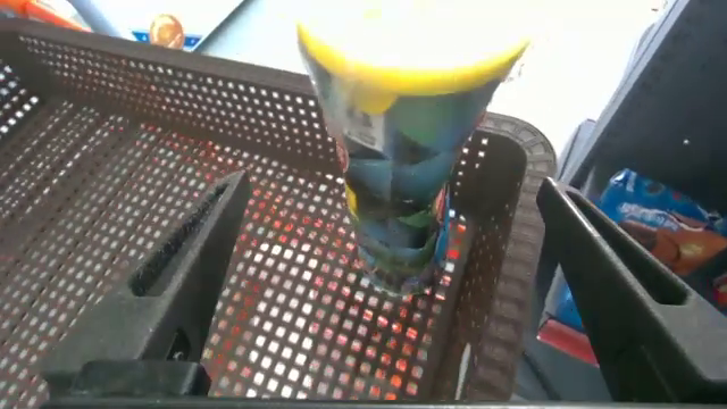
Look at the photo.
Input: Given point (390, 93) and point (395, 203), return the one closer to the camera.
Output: point (390, 93)
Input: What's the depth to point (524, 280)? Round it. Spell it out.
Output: twenty centimetres
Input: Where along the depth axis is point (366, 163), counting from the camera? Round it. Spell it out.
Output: thirteen centimetres
